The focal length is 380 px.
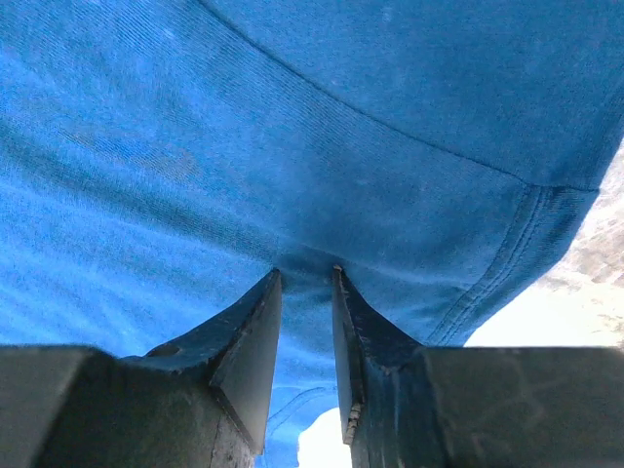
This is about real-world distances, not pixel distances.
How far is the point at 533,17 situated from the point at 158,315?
0.554ft

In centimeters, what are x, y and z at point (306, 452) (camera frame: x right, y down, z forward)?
(-1.0, 16.2, 27.9)

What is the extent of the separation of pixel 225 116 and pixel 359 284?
8.0 centimetres

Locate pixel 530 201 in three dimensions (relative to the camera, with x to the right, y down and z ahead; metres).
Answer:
(0.066, -0.010, 0.120)

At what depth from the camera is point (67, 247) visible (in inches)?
5.59

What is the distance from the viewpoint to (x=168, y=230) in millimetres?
133

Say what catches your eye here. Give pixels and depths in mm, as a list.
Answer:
- blue cloth (292,128): 107 mm

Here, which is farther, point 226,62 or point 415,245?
point 415,245

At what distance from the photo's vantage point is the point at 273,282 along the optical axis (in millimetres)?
130

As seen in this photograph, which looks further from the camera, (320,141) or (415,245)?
(415,245)

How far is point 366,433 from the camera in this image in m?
0.063

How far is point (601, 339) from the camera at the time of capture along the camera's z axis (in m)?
0.174

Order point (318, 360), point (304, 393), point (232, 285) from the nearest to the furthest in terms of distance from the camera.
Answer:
point (232, 285), point (318, 360), point (304, 393)

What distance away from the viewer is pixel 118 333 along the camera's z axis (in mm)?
181

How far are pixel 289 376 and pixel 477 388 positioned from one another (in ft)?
0.598

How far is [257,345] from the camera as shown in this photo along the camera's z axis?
0.099 metres

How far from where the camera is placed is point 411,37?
0.090m

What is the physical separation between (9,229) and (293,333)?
11.7cm
